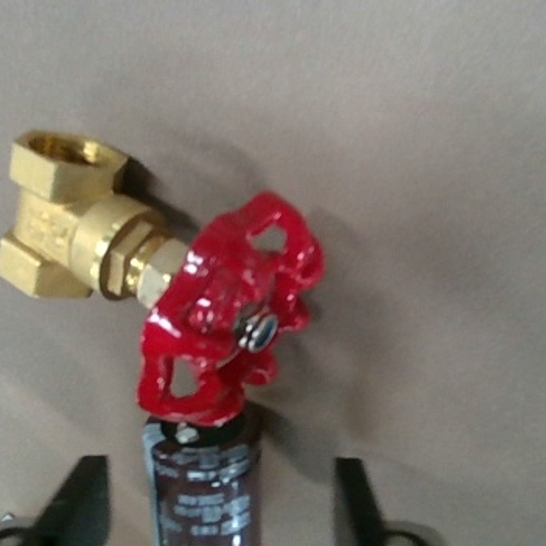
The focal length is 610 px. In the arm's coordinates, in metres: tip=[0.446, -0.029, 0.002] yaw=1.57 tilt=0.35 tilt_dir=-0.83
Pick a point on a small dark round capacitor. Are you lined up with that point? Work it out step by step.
Small dark round capacitor: at (207, 523)
Spot straight below the gripper: (219, 506)
Gap right in the picture ≈ 0.003 m
Gap up in the picture ≈ 0.008 m (measured parallel to the ground, though from here the point appears below the landing spot)
Picture right, in the arm's axes = (cos(yaw), sin(yaw)) = (cos(1.57), sin(1.57)) = (0.001, 1.000)
Picture up, in the arm's axes = (-sin(yaw), cos(yaw)) = (-1.000, 0.001)
Move = gap right · picture right + gap up · picture up = 0.003 · (0.001, 1.000) + 0.008 · (-1.000, 0.001) = (-0.008, 0.003) m
Goal = tip + move = (0.446, -0.029) + (-0.008, 0.003) = (0.438, -0.026) m
Distance to move = √((-0.008)² + 0.003²) = 0.009 m
Lined up (within 0.02 m)? 0.009 < 0.02, so yes
